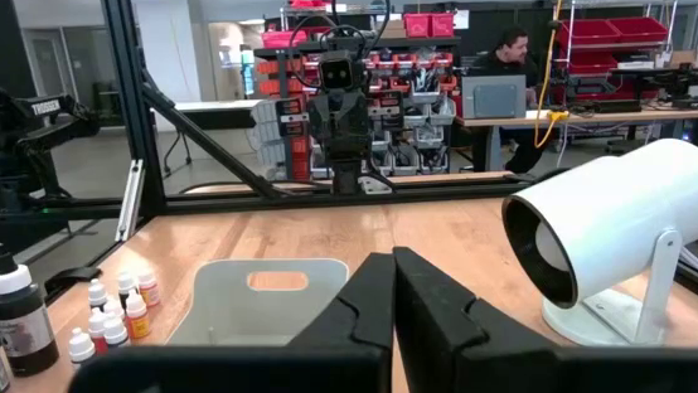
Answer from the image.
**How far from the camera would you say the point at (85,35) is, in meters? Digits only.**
4.194

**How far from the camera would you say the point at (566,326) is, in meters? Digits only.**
0.381

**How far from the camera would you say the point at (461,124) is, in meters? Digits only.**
2.215

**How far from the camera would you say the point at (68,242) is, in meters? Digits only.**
2.718

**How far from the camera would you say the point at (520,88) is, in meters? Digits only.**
2.185

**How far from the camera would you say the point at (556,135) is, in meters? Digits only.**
2.804

